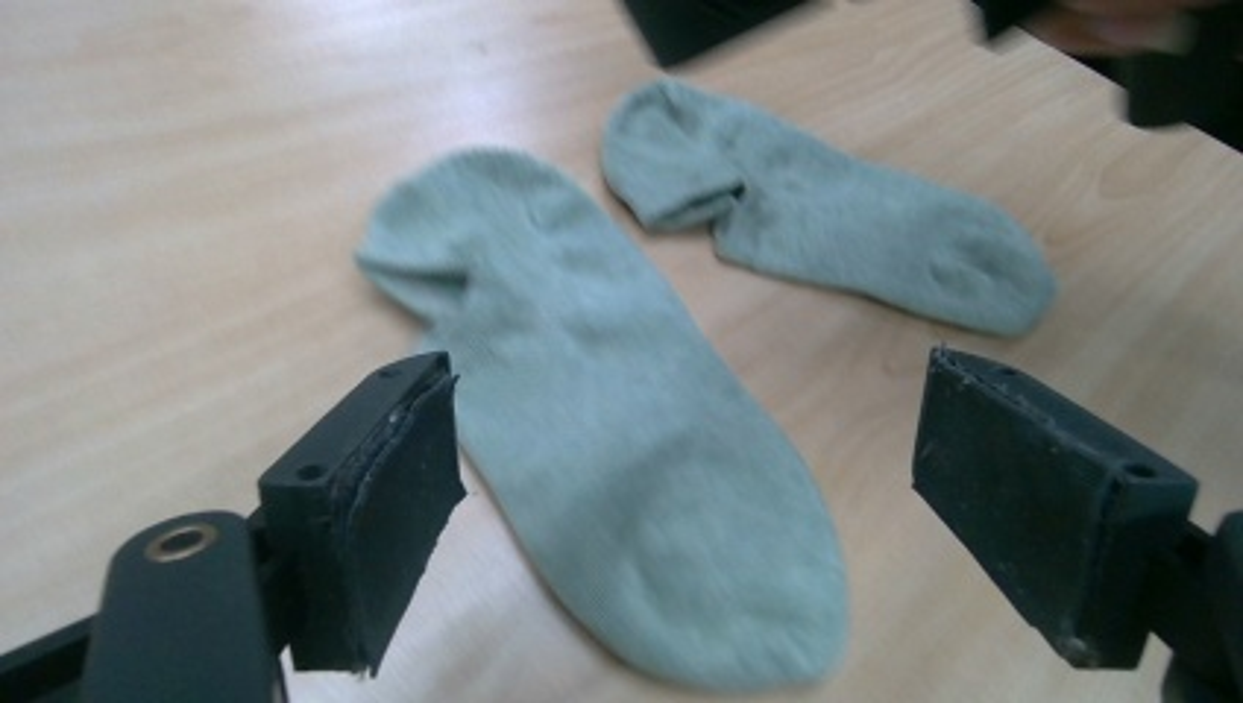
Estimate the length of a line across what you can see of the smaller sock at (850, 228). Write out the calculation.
True size: about 17.8 cm
Endpoints: (605, 129), (1045, 307)
Size in the image = sqrt((1045 - 605)^2 + (307 - 129)^2) = 475 px
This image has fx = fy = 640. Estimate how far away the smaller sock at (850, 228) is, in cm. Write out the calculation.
Distance from the camera = focal length * true size / size in the image = 640 * 17.8 / 475 = 24.0 cm
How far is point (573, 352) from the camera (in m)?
0.19
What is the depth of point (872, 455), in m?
0.19
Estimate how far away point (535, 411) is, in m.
0.18
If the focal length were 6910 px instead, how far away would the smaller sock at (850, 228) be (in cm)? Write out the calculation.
Distance from the camera = focal length * true size / size in the image = 6910 * 17.8 / 475 = 258.9 cm
